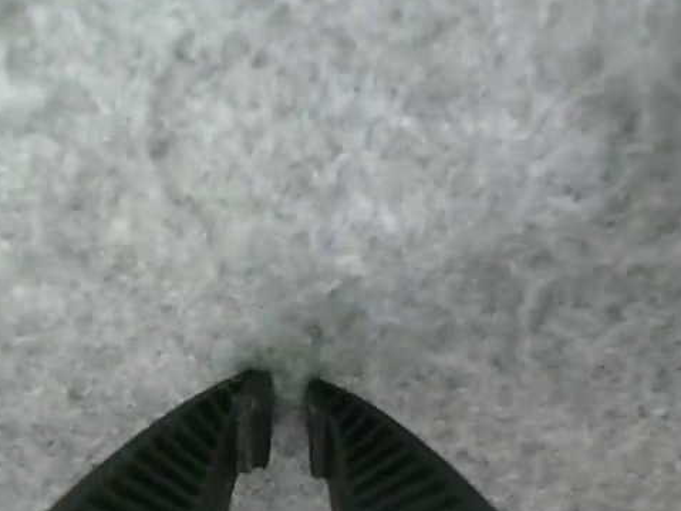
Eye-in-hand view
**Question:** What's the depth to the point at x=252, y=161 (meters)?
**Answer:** Maybe 0.096 meters.

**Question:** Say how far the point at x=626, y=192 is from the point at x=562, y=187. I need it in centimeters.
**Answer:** I get 1.0 centimeters.

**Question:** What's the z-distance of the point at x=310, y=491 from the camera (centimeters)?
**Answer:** 12.1 centimeters.

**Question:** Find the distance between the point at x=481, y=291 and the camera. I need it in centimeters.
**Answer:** Roughly 10.6 centimeters from the viewpoint.

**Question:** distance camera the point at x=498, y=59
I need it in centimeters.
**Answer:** The depth is 9.2 centimeters.

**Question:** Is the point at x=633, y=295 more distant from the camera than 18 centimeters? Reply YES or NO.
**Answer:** NO

